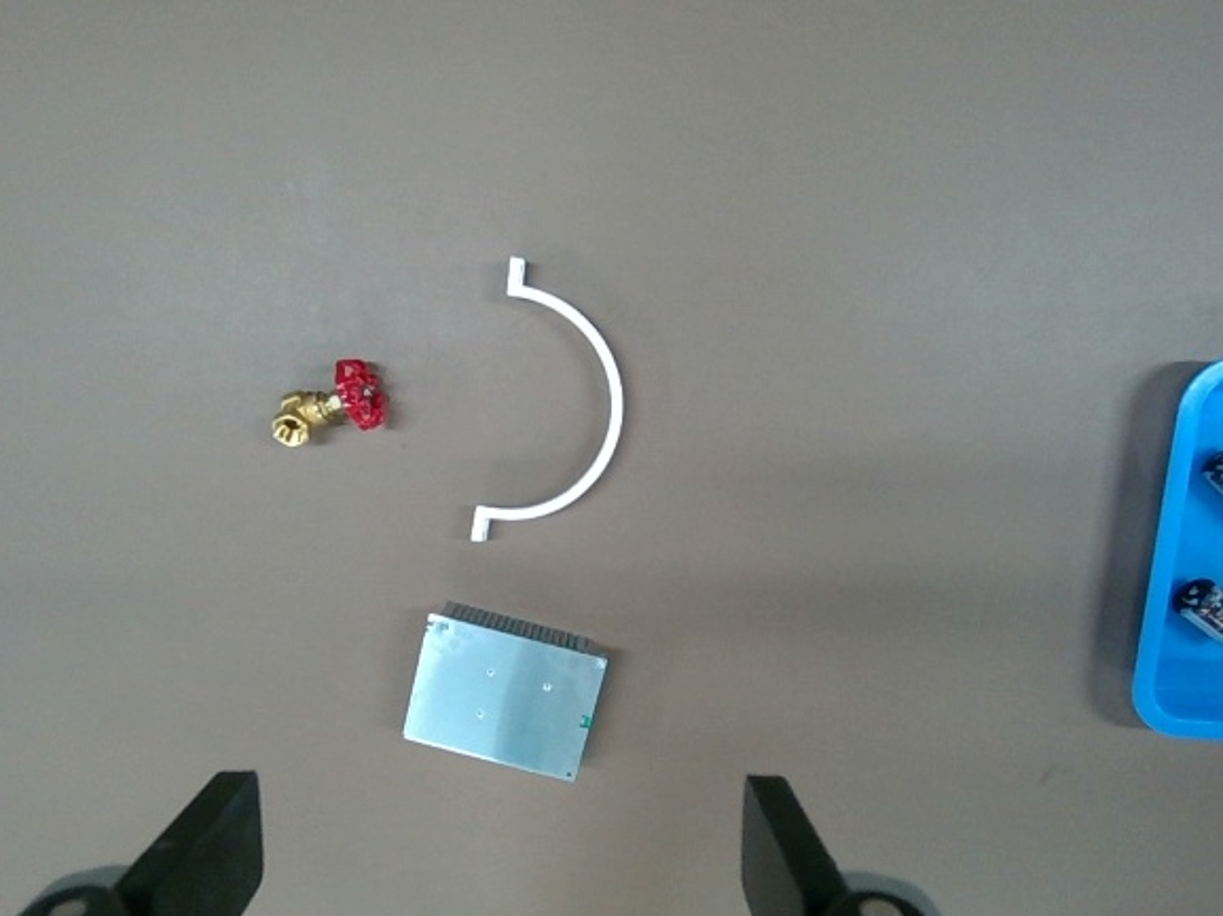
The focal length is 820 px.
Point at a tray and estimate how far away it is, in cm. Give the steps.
Location: (1164, 629)
Endpoints: (1176, 405), (1176, 737)
Apparent size = 737 - 405 = 332 px
Actual size ~ 23.1 cm
Depth = focal length * actual size / apparent size = 820 * 23.1 / 332 = 57.1 cm
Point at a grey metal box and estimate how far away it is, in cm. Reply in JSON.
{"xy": [506, 694], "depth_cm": 58.7}
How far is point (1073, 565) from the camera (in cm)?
58.5
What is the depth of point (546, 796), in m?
0.639
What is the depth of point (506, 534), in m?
0.606
